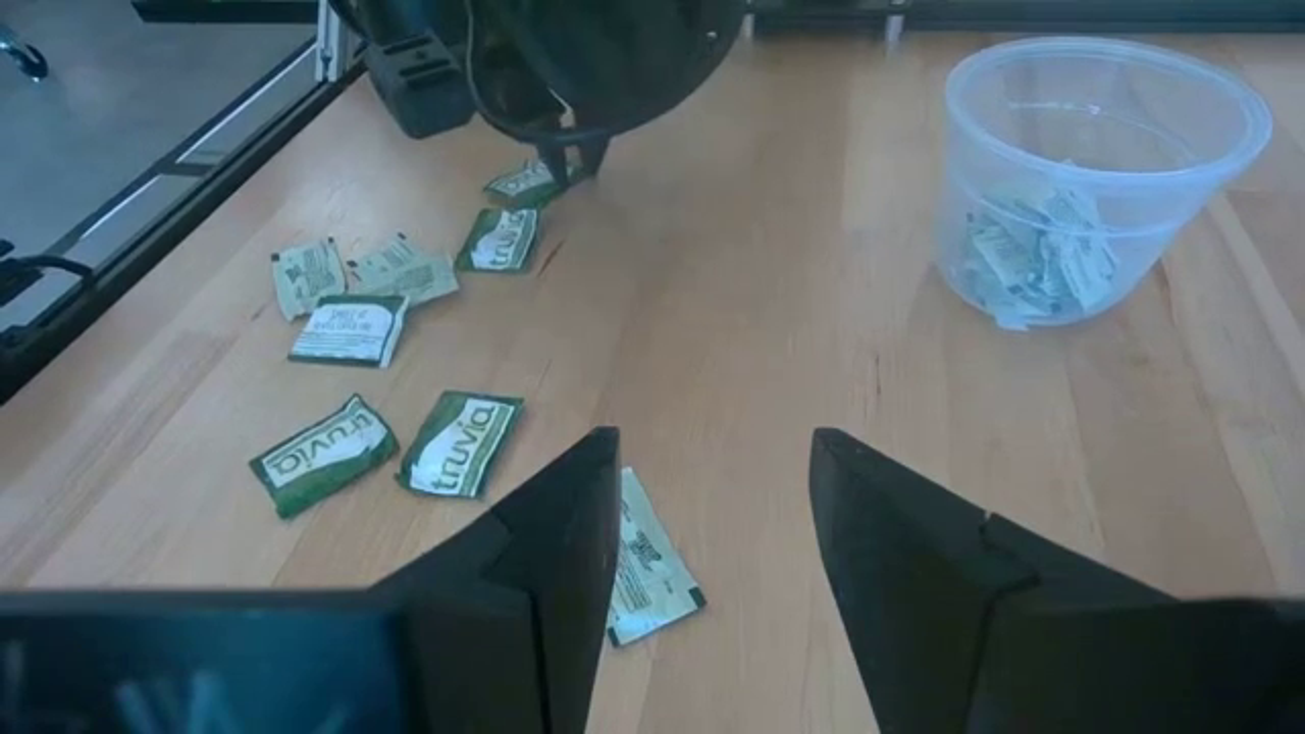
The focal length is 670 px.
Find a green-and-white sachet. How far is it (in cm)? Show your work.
Position in the image: (470, 425)
Opposite edges: (432, 493), (483, 393)
Size in pixels = sqrt((483 - 432)^2 + (493 - 393)^2) = 112 px
Physical size ≈ 4.8 cm
Distance = focal length * physical size / size in pixels = 670 * 4.8 / 112 = 28.7 cm
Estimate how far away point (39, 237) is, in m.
1.802
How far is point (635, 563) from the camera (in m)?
0.230
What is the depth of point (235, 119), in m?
2.175
